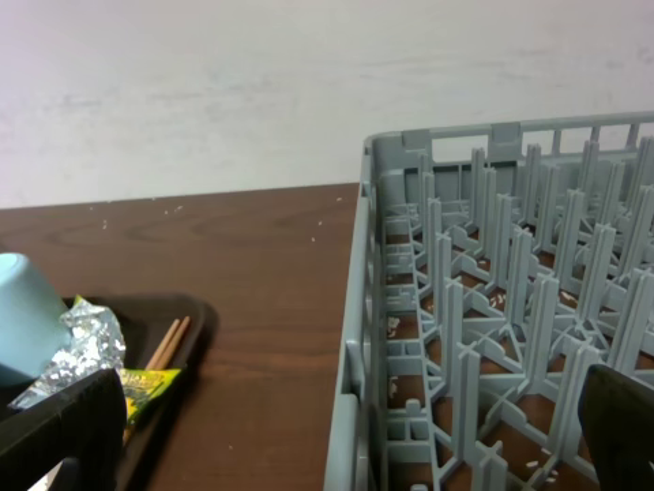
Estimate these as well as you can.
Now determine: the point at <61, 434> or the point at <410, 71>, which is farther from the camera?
The point at <410, 71>
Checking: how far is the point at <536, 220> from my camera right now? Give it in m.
Around 0.447 metres
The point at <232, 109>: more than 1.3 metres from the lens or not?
No
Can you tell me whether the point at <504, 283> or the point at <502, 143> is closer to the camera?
The point at <504, 283>
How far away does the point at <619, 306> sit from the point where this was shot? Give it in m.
Around 0.310 metres
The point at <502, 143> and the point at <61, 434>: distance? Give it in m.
Around 0.448 metres
